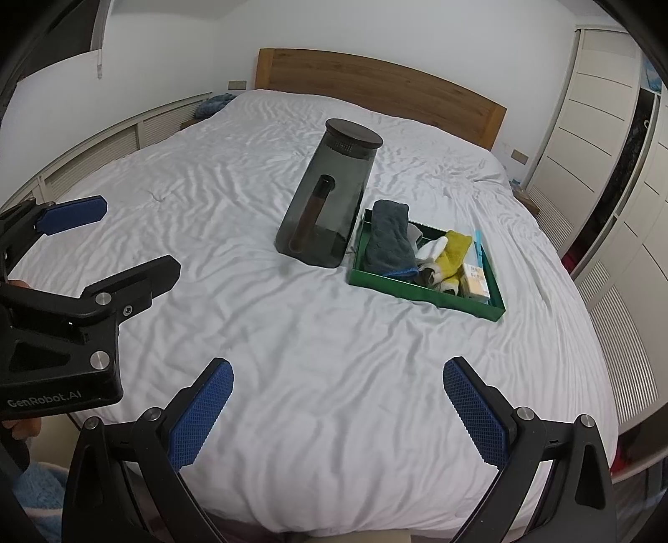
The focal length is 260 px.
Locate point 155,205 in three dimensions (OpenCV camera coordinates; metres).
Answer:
(-0.415, -0.185, 0.485)

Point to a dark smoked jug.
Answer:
(330, 201)

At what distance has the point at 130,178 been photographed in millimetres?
556

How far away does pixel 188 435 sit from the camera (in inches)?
2.59

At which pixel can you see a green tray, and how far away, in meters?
[418, 295], 0.427 meters

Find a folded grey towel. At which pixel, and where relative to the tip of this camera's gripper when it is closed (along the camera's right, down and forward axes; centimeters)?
(388, 238), offset (9.6, -11.7, 31.6)

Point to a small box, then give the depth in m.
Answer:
(476, 282), 0.442 m

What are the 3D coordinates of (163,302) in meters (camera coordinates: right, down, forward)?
(-0.255, 0.027, 0.335)

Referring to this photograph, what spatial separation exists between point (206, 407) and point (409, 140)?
1.42 m

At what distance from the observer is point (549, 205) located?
1402 millimetres

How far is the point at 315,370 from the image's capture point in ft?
1.03

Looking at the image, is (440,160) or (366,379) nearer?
(366,379)

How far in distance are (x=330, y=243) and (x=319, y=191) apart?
0.11 m

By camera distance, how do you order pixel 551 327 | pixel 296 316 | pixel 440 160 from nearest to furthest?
pixel 296 316 → pixel 551 327 → pixel 440 160

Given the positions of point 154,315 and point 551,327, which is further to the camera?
point 551,327

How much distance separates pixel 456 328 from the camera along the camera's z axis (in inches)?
15.90

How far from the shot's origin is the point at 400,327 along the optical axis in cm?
38.5

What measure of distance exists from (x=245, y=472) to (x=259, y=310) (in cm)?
21.9

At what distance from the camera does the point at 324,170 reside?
1.163ft

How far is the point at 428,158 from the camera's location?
1.08 meters

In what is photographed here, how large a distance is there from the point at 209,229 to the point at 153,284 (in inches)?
16.10

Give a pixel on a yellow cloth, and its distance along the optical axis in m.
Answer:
(453, 255), 0.495 m

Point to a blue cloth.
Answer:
[213,102]
